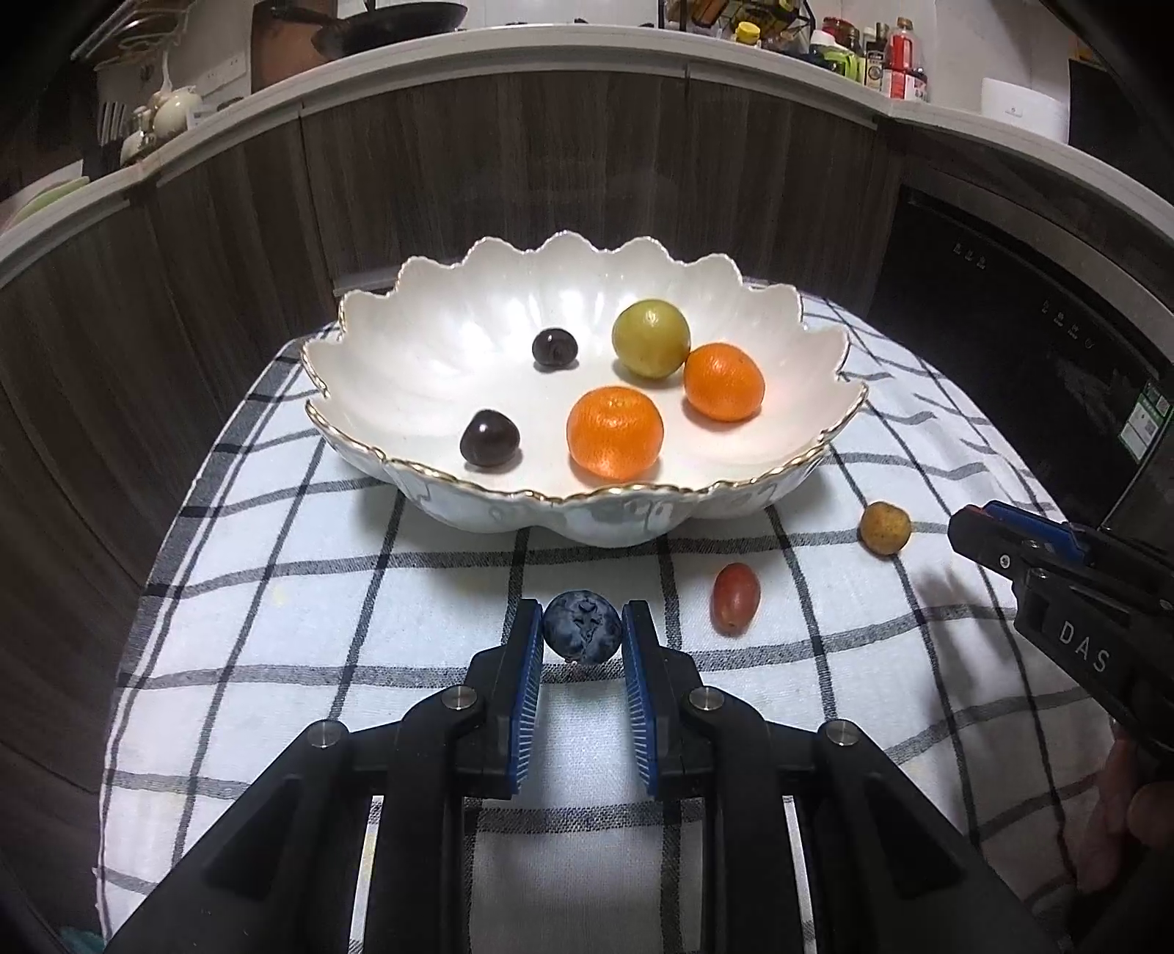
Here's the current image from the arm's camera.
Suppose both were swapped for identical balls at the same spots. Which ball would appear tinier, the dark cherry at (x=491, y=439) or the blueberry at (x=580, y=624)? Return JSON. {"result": "the dark cherry"}
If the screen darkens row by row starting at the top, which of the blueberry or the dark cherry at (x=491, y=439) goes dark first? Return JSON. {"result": "the dark cherry"}
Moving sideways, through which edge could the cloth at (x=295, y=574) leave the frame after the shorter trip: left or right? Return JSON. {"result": "left"}
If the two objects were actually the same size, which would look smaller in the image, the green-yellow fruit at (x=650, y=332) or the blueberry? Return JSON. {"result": "the green-yellow fruit"}
